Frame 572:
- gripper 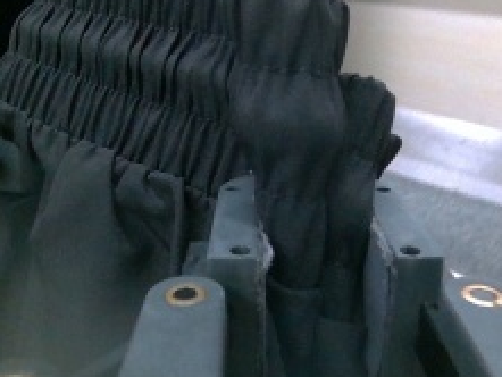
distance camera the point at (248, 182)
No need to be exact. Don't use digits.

Eleven centimetres

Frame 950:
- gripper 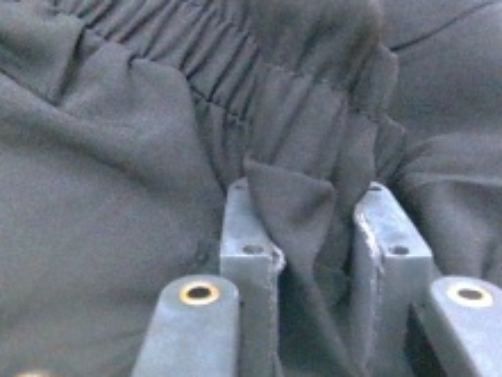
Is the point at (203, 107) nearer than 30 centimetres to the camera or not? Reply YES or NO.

YES

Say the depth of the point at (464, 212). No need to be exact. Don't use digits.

Ten centimetres

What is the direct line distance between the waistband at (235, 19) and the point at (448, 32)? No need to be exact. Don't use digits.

Five centimetres

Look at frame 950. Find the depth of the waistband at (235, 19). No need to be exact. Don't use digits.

Eleven centimetres

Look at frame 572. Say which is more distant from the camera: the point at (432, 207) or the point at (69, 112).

The point at (432, 207)

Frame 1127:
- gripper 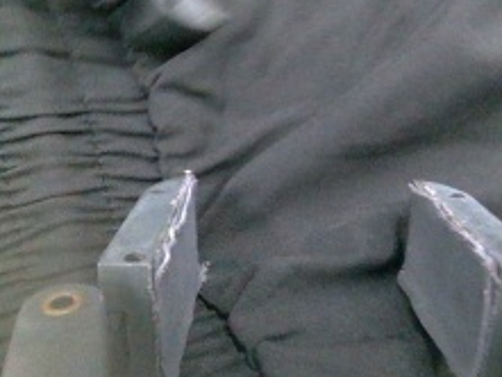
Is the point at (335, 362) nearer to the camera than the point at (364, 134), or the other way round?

The point at (335, 362)

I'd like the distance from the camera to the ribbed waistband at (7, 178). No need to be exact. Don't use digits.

Thirteen centimetres

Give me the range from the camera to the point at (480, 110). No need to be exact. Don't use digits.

Fourteen centimetres

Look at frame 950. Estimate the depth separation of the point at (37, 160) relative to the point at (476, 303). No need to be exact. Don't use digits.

Four centimetres

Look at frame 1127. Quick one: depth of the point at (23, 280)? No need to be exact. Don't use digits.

Eleven centimetres

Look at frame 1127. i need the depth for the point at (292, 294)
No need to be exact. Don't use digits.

Eleven centimetres

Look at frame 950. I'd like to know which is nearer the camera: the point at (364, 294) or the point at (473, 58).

The point at (364, 294)

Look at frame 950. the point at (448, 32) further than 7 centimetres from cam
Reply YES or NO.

YES

